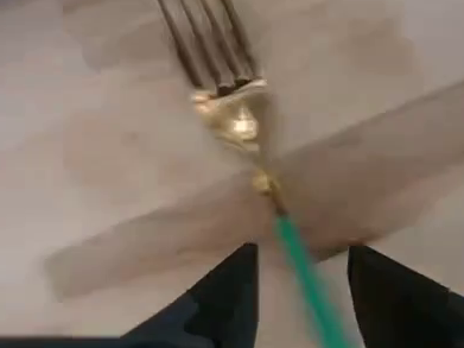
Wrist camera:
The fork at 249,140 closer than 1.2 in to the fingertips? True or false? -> false
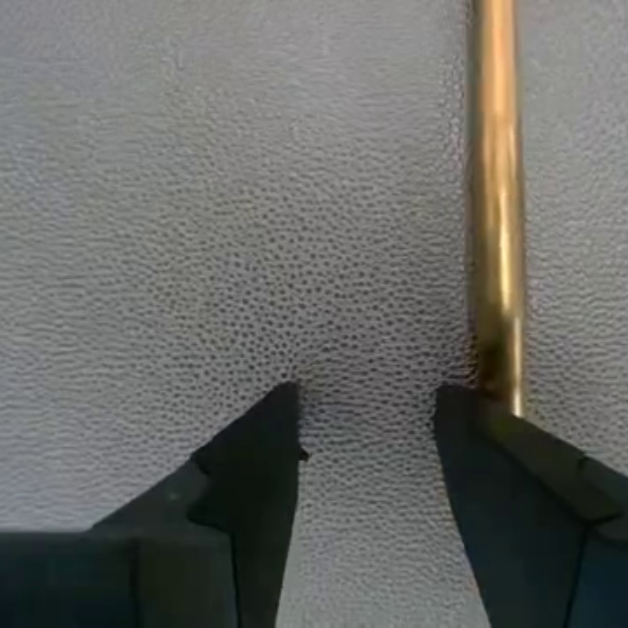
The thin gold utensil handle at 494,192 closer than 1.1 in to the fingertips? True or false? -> false
